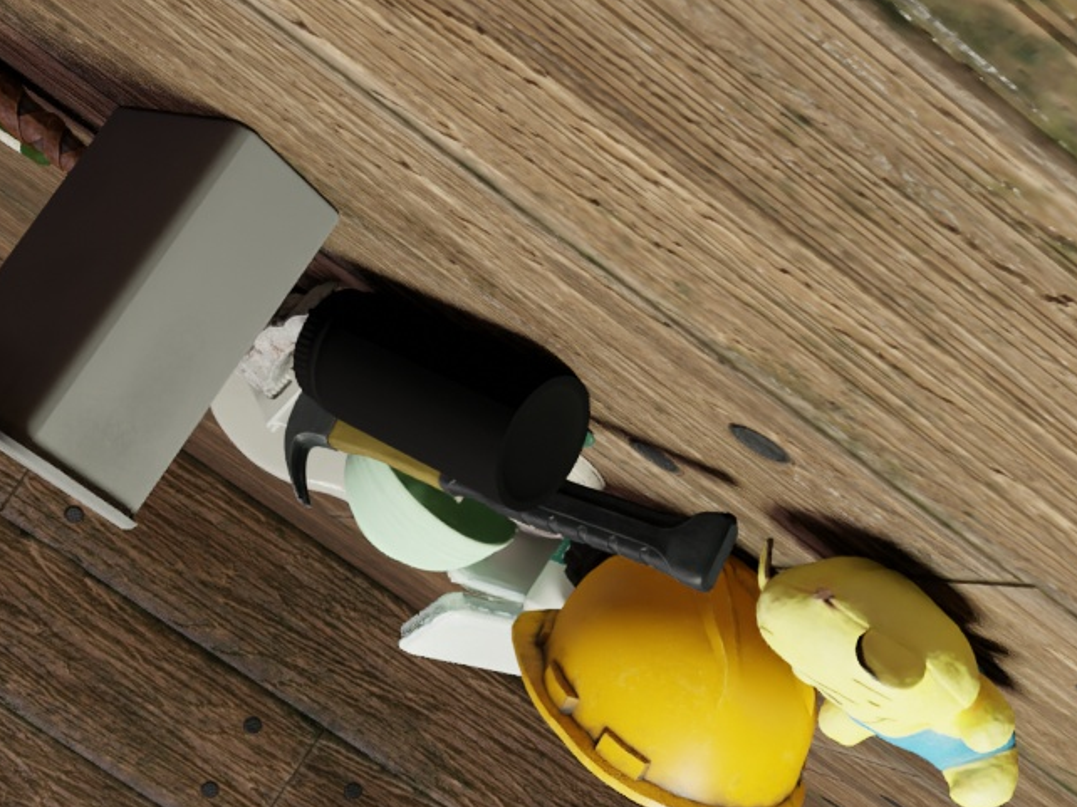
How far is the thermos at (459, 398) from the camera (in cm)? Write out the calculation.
Opposite edges: (304, 324), (579, 452)
True size across the view ~ 18.9 cm
Size in the image = sqrt((579 - 304)**2 + (452 - 324)**2) = 303 px
Focal length ~ 1540 px
Distance = focal length * true size / size in the image = 1540 * 18.9 / 303 = 96.1 cm
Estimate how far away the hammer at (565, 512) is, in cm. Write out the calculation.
Opposite edges: (283, 440), (726, 563)
True size across the view ~ 29.2 cm
Size in the image = sqrt((726 - 283)**2 + (563 - 440)**2) = 460 px
Distance = focal length * true size / size in the image = 1540 * 29.2 / 460 = 97.8 cm
